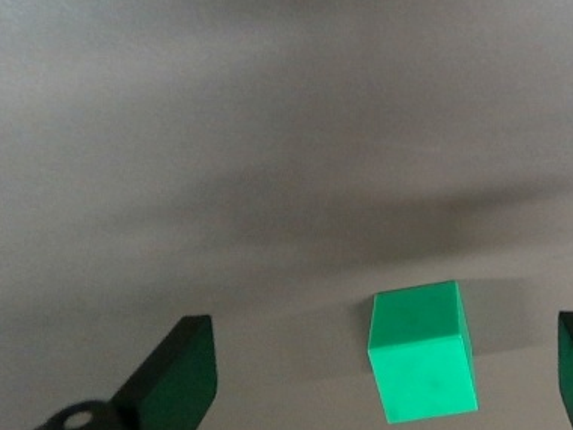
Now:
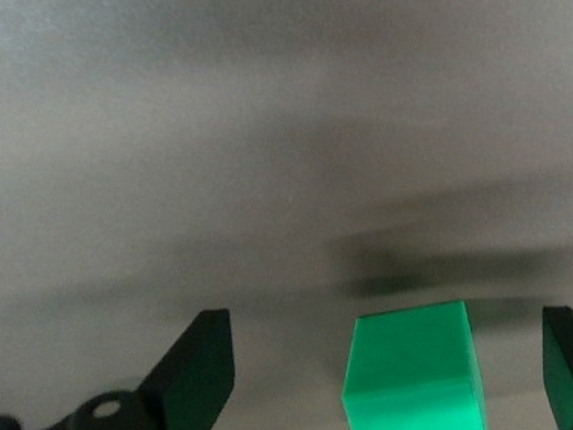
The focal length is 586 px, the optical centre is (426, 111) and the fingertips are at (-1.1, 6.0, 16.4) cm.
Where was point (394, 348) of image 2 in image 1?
[406, 312]
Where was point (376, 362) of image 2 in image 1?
[391, 325]
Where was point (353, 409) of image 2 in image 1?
[375, 359]
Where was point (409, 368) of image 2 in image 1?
[418, 327]
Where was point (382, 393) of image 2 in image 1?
[396, 347]
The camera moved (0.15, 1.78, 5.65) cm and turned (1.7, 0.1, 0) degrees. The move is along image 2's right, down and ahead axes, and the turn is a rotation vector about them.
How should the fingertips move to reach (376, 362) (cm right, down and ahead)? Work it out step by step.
In image 1: (391, 325)
Lens distortion: small
With the camera's turn undone = (391, 325) rotated by (-1.7, -0.1, 0) degrees = (390, 345)
Parallax in y = 345 − 362 = -17 px
Pixels from centre = 345 − 111 = 234 px
Depth = (focal length × move down − pixels from centre × move ahead) ÷ parallax = (586 × 1.78 − 234 × 5.65) ÷ (-17) = (1043.08 − 1322.1) ÷ (-17) = -279.02 ÷ (-17) = 16.4 cm
Right of the camera = (x − centre x) × depth ÷ focal length = (376 − 426) × 16.4 ÷ 586 = -1.4 cm
Down from the camera = (y − centre y) × depth ÷ focal length = (362 − 111) × 16.4 ÷ 586 = 7.0 cm
From the fingertips = (right, down, depth) − fingertips = (-1.4, 7.0, 16.4) − (-1.1, 6.0, 16.4) = (-0.3, 1.0, 0.0) cm
Would closing now pinch that exact spot? maybe
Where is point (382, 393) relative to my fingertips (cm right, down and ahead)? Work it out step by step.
In image 1: (396, 347)
Lens distortion: small
With the camera's turn undone = (396, 347) rotated by (-1.7, -0.1, 0) degrees = (395, 367)
Parallax in y = 367 − 393 = -26 px
Pixels from centre = 367 − 111 = 256 px
Depth = (focal length × move down − pixels from centre × move ahead) ÷ parallax = (586 × 1.78 − 256 × 5.65) ÷ (-26) = (1043.08 − 1446.4) ÷ (-26) = -403.32 ÷ (-26) = 15.5 cm
Right of the camera = (x − centre x) × depth ÷ focal length = (382 − 426) × 15.5 ÷ 586 = -1.2 cm
Down from the camera = (y − centre y) × depth ÷ focal length = (393 − 111) × 15.5 ÷ 586 = 7.5 cm
From the fingertips = (right, down, depth) − fingertips = (-1.2, 7.5, 15.5) − (-1.1, 6.0, 16.4) = (-0.1, 1.5, -0.9) cm
Would closing now pinch that exact spot? maybe
